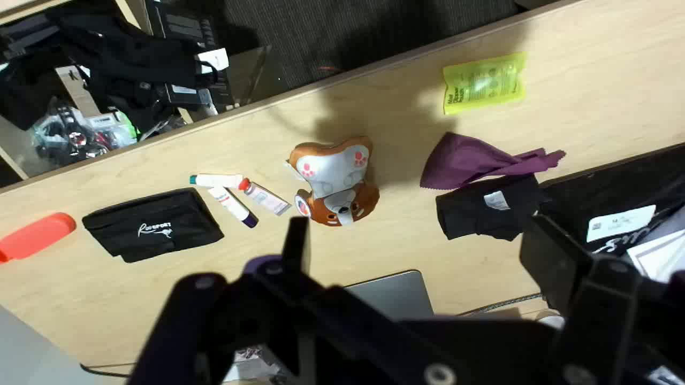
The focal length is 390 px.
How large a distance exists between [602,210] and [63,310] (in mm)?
906

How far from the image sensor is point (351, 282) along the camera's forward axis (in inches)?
27.33

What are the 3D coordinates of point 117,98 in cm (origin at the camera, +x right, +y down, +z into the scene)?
(-37.4, -15.6, 64.6)

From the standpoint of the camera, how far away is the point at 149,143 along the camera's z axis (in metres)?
0.512

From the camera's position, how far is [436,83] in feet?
1.566

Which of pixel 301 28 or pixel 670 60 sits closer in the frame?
pixel 670 60

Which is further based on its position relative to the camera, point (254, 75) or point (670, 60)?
point (254, 75)

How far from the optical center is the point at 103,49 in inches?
22.51

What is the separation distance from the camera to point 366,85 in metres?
0.476

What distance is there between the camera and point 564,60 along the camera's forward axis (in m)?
0.466

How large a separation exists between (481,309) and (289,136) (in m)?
0.509

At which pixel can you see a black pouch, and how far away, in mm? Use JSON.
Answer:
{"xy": [155, 224], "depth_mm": 570}

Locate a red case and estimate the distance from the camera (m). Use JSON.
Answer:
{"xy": [37, 235], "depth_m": 0.568}

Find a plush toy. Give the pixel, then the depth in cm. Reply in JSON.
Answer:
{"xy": [337, 182], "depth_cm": 48.6}

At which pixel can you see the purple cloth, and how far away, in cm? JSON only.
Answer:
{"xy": [476, 160], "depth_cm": 52.5}

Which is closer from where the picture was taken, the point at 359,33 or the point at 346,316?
the point at 346,316

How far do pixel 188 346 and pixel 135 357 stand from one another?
867mm

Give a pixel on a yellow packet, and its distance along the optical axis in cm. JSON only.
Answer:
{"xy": [484, 83], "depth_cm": 46.3}

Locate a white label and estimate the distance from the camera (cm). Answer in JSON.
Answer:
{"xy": [496, 201], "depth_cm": 52.9}

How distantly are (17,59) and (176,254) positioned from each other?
397 millimetres

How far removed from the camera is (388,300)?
2.353 feet

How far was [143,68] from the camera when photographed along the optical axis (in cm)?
56.1

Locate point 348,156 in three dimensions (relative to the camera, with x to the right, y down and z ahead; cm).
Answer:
(0.4, -4.5, 48.3)
